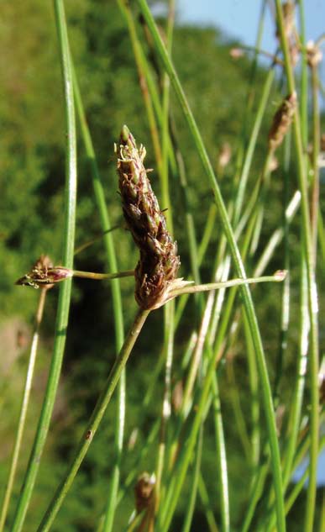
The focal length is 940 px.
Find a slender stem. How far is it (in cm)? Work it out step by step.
Location: (238, 265)
Endpoints: (141, 0), (284, 529)
Size in the image = sqrt((284 - 141)^2 + (529 - 0)^2) = 548 px
Actual size ≈ 4.2 cm
Distance from the camera = focal length * actual size / size in the image = 940 * 4.2 / 548 = 7.2 cm
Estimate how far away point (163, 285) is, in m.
0.059
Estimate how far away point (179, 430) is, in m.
0.088
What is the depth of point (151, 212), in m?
0.056
